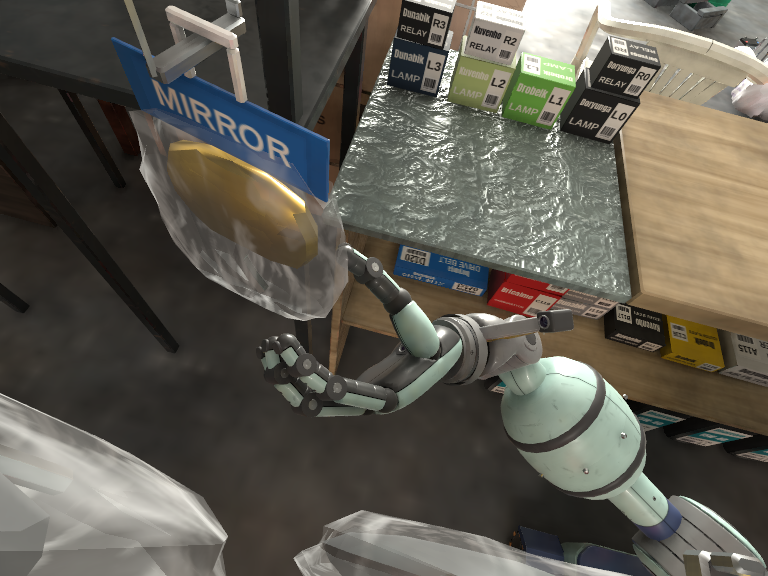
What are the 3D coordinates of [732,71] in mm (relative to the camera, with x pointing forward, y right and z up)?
(1157, 990, 615)

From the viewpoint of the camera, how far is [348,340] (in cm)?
138.1

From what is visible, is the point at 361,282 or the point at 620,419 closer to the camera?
the point at 361,282

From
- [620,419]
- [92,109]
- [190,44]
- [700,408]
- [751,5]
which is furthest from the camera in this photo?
[751,5]

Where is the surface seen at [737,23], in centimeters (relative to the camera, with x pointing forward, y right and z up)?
(313.6, 272.2, 203.7)

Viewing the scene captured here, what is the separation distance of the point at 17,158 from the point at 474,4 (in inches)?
47.77

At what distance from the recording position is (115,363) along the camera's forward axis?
1.240 metres

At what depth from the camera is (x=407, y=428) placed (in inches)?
49.60

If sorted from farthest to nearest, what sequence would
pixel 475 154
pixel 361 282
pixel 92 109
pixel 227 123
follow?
pixel 92 109
pixel 475 154
pixel 361 282
pixel 227 123

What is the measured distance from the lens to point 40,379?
118.9 cm

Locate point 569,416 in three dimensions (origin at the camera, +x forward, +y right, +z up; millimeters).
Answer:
(383, 175, -121)

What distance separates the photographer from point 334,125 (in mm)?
1255

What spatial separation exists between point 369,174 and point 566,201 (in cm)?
33.7

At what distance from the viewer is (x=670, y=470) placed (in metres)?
1.305

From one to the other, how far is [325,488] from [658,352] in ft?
3.160

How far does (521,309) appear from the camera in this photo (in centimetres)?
102.9

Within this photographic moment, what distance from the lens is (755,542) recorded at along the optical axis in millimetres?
1229

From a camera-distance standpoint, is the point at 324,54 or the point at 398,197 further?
the point at 398,197

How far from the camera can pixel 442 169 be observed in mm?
690

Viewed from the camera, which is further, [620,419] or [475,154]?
[475,154]

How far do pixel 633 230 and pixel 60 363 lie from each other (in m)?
1.514

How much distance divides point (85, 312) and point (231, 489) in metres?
0.744

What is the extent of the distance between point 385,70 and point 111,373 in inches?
45.26
